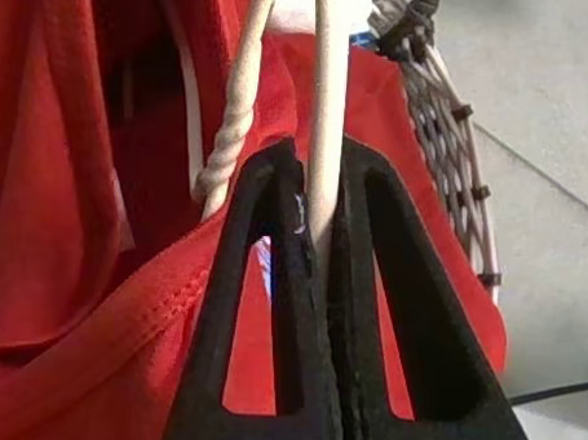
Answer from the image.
which of the surface at 449,29 and the surface at 384,200 does the camera see from farther away Answer: surface at 449,29
Give me the direct distance from the surface at 478,93 to the surface at 451,223. Give it in cm. Just the number. Answer: 51
Check the photo: how much farther is the surface at 489,44 than the surface at 388,130? Give it in cm. Just the number. Answer: 55
how far is the surface at 489,44 from the surface at 384,200 in real life
Give it in cm. Just the number. Answer: 85
In terms of distance from the camera, does the surface at 478,93 exceed the surface at 451,223? Answer: Yep
What's the distance to the surface at 574,364 from the camera position? Give it in cm. Just the number. Answer: 83
